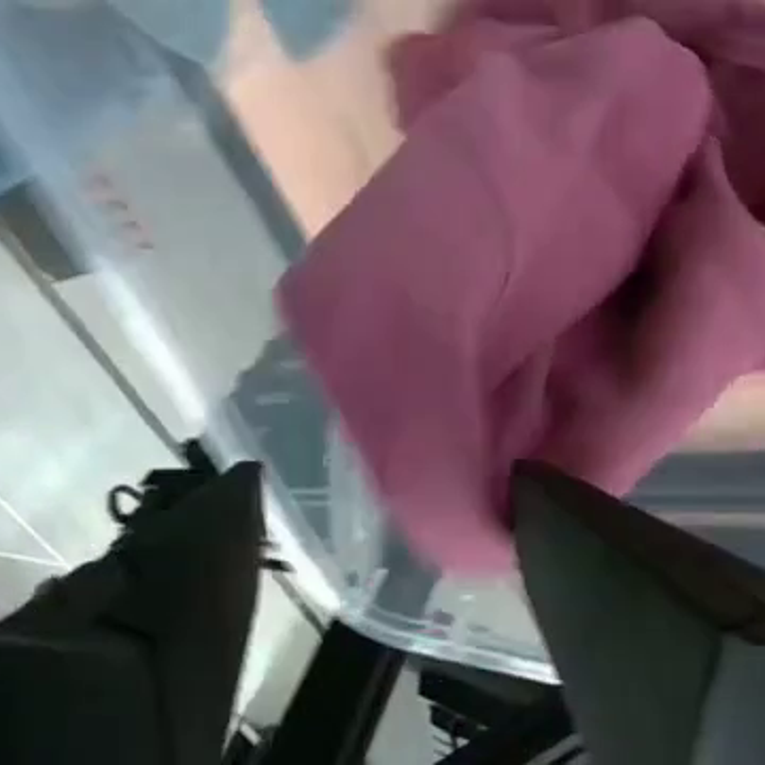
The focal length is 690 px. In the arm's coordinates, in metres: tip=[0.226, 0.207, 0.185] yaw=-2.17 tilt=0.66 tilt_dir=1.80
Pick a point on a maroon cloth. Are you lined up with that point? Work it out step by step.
Maroon cloth: at (574, 277)
Spot straight below the gripper: (460, 395)
Gap right in the image ~ 0.009 m
Gap up in the image ~ 0.004 m
Image right, in the arm's axes = (cos(yaw), sin(yaw)) = (cos(-2.17), sin(-2.17)) = (-0.564, -0.826)
Image up, in the arm's axes = (-sin(yaw), cos(yaw)) = (0.826, -0.564)
Move = gap right * image right + gap up * image up = 0.009 * (-0.564, -0.826) + 0.004 * (0.826, -0.564) = (-0.002, -0.010) m
New position = tip + move = (0.226, 0.207) + (-0.002, -0.010) = (0.224, 0.197) m
Length of the move = sqrt((-0.002)**2 + (-0.010)**2) = 0.010 m
Lined up (within 0.02 m)? 0.010 < 0.02, so yes
